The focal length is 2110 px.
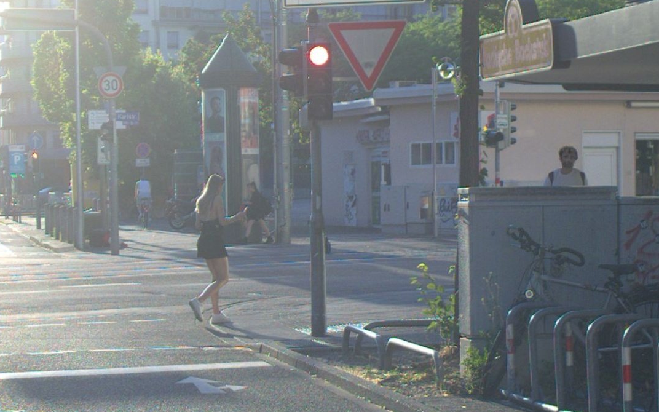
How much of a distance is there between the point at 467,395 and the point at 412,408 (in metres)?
0.52

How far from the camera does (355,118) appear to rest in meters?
69.4

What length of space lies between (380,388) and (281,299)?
520 inches

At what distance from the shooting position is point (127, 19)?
2270 inches

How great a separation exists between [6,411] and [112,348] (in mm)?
5825

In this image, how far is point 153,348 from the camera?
20.9m

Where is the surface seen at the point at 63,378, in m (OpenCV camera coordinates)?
(-2.23, 1.44, 17.61)

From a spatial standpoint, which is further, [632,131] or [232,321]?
[632,131]

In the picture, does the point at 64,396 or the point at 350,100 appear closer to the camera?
the point at 64,396

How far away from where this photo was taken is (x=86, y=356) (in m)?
19.9

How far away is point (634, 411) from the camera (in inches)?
533

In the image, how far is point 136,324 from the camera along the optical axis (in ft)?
80.6

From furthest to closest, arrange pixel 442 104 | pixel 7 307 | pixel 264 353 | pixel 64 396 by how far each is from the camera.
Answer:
pixel 442 104 → pixel 7 307 → pixel 264 353 → pixel 64 396

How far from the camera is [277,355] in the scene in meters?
20.2

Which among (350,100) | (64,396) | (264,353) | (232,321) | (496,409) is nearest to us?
(496,409)

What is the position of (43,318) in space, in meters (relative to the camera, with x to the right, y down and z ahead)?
(-3.48, 1.36, 25.51)

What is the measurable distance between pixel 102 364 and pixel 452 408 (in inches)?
214

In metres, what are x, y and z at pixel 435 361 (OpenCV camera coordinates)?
(0.95, 1.39, 18.90)

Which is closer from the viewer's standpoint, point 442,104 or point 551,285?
point 551,285

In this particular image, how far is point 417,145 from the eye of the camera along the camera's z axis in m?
59.0

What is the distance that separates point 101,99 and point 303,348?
40.1m

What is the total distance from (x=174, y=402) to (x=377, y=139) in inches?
2046

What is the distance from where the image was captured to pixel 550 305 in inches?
591
